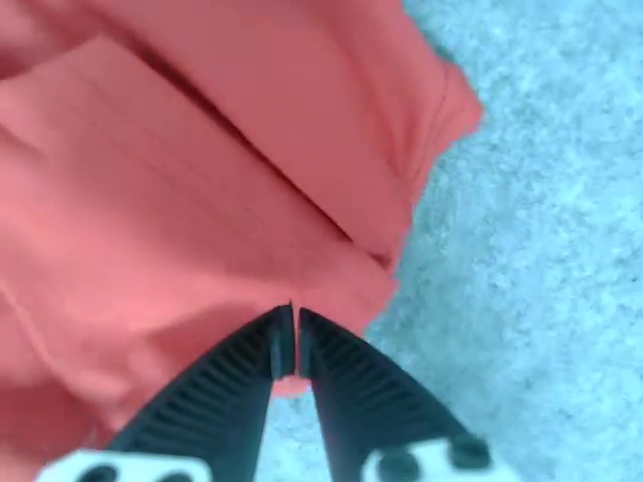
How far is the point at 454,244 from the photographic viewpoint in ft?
0.557

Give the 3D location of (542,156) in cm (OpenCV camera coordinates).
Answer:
(7.7, -3.0, 15.7)

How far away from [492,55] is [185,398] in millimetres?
133

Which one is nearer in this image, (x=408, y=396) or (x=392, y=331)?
(x=408, y=396)

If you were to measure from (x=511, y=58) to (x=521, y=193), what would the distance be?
0.150ft

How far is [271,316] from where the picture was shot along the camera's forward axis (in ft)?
0.407

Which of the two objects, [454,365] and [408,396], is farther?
[454,365]

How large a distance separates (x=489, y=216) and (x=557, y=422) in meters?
0.108

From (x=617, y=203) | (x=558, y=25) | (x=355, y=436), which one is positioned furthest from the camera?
(x=617, y=203)

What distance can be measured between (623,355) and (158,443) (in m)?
0.191

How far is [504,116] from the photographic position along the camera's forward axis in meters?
0.151

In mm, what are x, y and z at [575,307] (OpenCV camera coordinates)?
(101, 26, 181)

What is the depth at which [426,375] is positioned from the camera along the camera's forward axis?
0.193 m

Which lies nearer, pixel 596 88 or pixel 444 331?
pixel 596 88

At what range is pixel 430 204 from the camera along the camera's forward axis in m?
0.164

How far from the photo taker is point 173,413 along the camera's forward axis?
8.8 cm

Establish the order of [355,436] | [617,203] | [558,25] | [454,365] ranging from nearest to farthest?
1. [355,436]
2. [558,25]
3. [617,203]
4. [454,365]

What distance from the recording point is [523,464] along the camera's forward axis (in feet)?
0.702

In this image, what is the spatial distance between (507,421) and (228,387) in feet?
0.512

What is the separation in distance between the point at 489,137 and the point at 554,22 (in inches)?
1.50

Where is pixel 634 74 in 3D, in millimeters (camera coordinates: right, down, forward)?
(102, -54, 146)

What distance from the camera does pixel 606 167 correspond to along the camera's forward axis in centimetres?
15.8

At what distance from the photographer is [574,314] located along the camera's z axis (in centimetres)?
18.2
